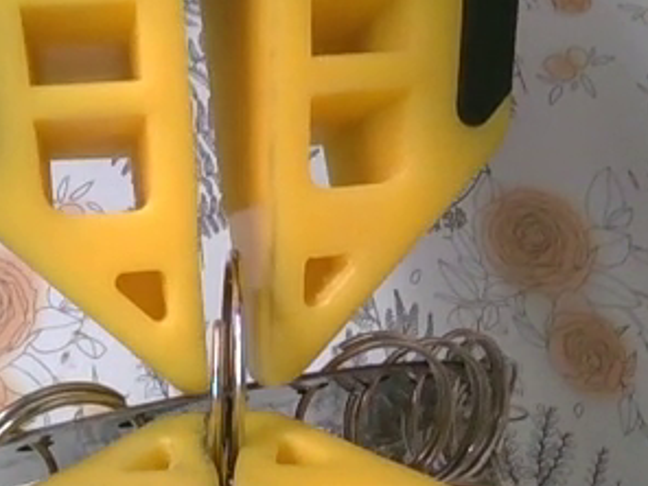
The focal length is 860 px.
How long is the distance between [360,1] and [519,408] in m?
0.227

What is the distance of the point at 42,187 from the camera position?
3.19 inches

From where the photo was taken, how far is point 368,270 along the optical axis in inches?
3.74

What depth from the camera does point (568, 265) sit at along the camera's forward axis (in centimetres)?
31.7

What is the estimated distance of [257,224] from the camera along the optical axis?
98mm

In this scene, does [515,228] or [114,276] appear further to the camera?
[515,228]

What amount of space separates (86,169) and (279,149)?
0.759 ft

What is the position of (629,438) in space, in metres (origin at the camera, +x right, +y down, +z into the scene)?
(0.096, 0.061, 0.296)

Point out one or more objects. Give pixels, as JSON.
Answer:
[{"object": "thin metal ring", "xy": [222, 340]}]

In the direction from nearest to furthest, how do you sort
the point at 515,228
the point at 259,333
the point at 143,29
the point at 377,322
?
1. the point at 143,29
2. the point at 259,333
3. the point at 377,322
4. the point at 515,228

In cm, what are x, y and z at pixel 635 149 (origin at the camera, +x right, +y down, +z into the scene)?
(11.8, -3.6, 34.0)

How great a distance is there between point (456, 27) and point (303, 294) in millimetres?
33

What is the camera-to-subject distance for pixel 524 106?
0.341 m

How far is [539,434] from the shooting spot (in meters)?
0.292

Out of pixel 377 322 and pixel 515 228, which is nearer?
pixel 377 322

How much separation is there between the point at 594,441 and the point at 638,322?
0.045 metres

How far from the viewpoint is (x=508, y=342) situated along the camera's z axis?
30.2cm

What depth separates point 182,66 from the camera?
0.081 m
